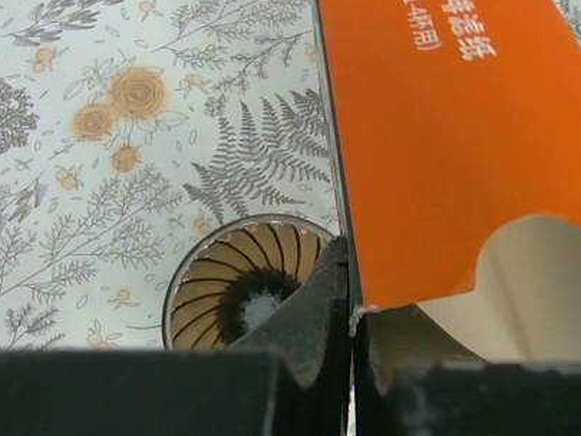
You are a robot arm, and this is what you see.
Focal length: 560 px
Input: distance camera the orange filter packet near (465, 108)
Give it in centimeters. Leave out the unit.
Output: 10.8
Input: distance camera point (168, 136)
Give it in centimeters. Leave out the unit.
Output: 47.0
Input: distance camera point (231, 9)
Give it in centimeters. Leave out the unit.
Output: 49.1
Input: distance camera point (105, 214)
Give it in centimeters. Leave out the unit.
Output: 45.7
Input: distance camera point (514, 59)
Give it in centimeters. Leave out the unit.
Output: 11.4
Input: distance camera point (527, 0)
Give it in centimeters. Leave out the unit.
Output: 12.5
